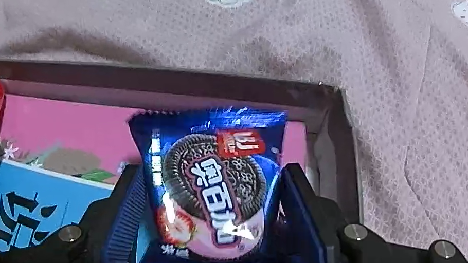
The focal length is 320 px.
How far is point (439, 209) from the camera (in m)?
0.123
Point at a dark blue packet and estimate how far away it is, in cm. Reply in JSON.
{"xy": [211, 165], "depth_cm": 10.9}
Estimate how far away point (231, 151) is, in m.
0.111
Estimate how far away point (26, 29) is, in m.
0.219
